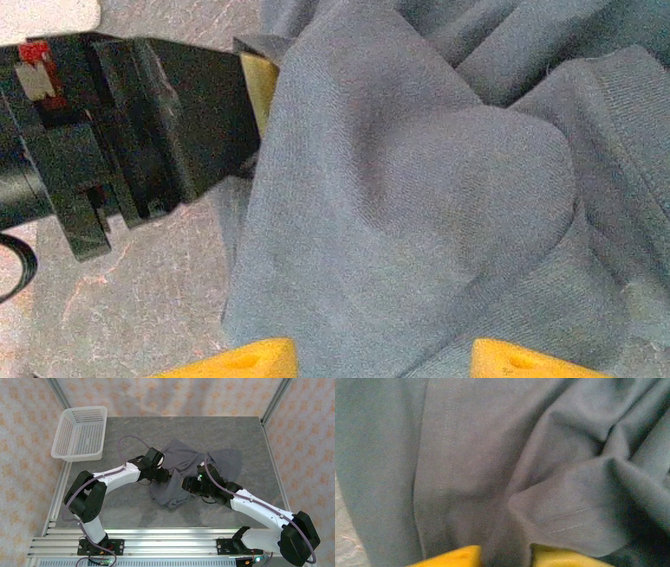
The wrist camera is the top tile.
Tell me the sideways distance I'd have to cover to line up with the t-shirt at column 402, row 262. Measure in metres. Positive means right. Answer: +0.005
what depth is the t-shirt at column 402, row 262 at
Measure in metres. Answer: 0.118
